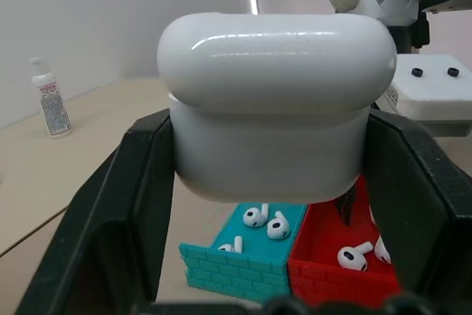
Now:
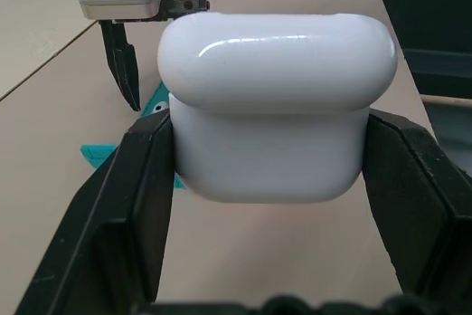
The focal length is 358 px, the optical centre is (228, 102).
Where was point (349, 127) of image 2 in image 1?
on the gripper
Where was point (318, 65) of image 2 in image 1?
moved
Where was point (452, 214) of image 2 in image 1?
on the gripper
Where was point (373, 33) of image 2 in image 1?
on the gripper
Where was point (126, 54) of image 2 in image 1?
hidden
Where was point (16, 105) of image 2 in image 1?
hidden
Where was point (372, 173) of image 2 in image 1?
on the gripper
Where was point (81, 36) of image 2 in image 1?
hidden
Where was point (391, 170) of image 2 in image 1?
on the gripper
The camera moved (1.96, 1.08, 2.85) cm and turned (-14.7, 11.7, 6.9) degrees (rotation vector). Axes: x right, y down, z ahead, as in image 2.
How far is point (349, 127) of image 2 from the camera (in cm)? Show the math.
Same point in image 1: it moves with the camera, so can't triangulate
Estimated depth ≈ 8.5 cm
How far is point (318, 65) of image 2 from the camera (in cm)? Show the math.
Same point in image 1: it moved, so can't triangulate
Estimated depth ≈ 7.0 cm
